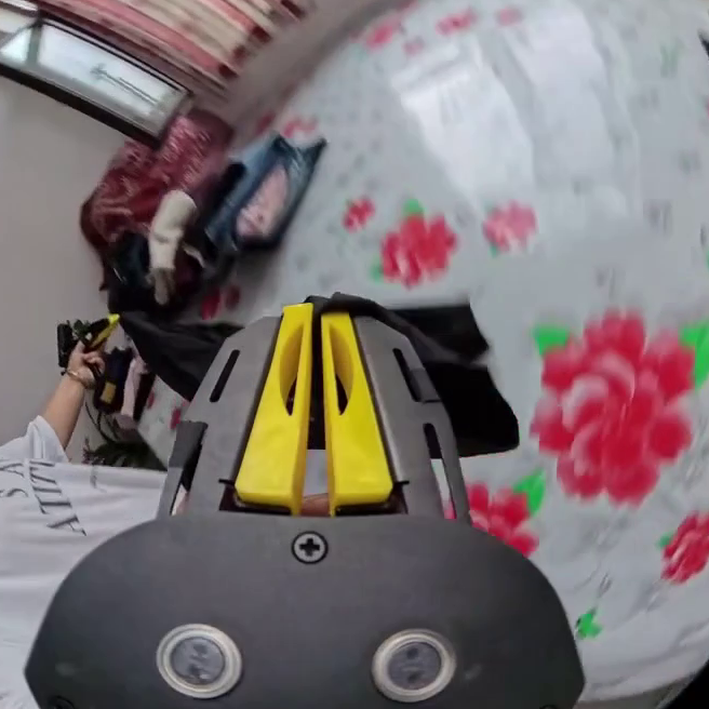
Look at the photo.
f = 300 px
depth to the spot at (333,218):
656 mm.
depth to the spot at (292,566):
46 mm.
depth to the spot at (105,138):
1365 mm.
depth to the spot at (319,189):
727 mm.
depth to the spot at (433,103):
535 mm.
